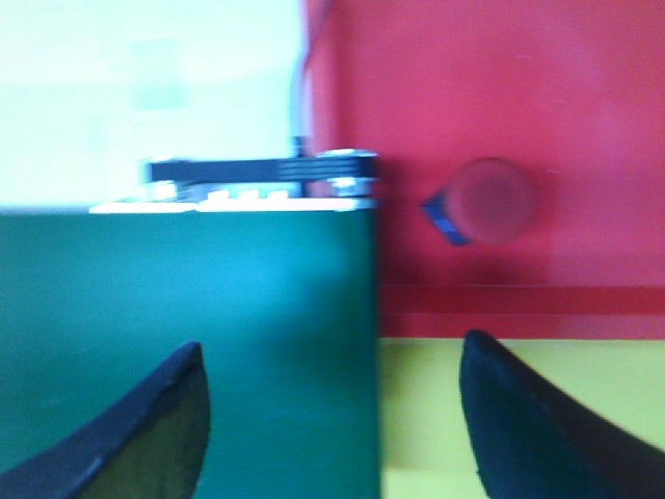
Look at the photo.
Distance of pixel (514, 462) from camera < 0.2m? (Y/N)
Y

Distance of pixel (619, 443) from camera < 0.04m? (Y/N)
N

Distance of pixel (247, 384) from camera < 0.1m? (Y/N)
N

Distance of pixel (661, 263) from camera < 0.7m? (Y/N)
Y

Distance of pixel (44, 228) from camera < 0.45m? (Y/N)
Y

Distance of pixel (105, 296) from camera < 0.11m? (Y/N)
N

